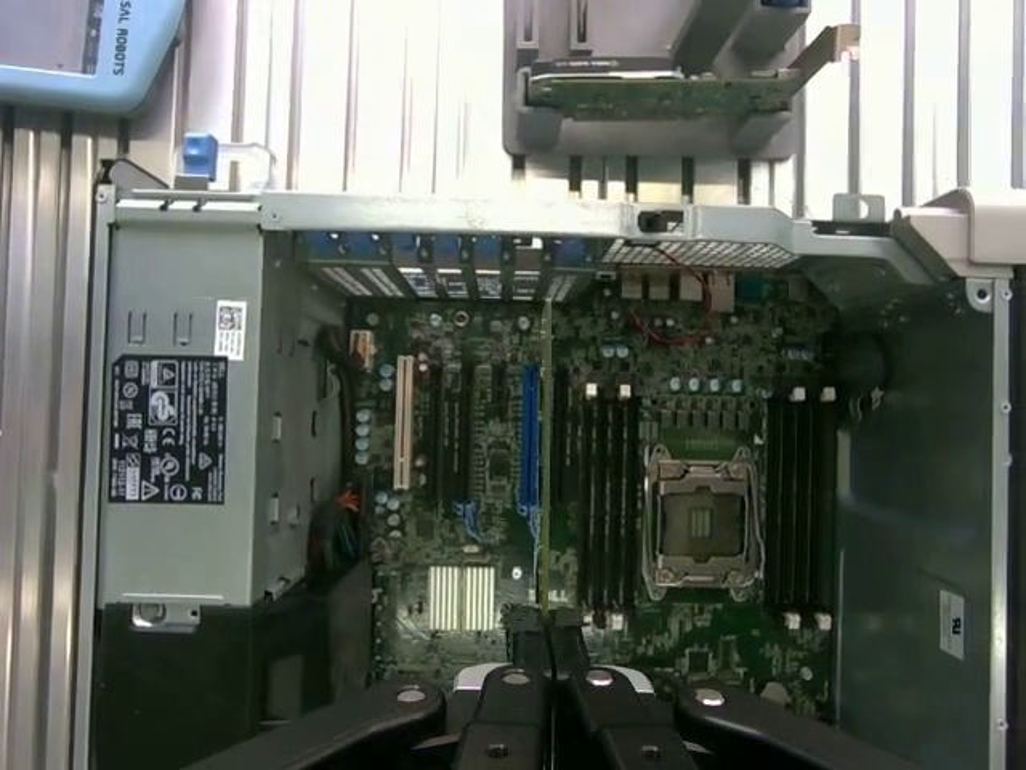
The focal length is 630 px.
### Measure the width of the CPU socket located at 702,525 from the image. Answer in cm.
7.6 cm.

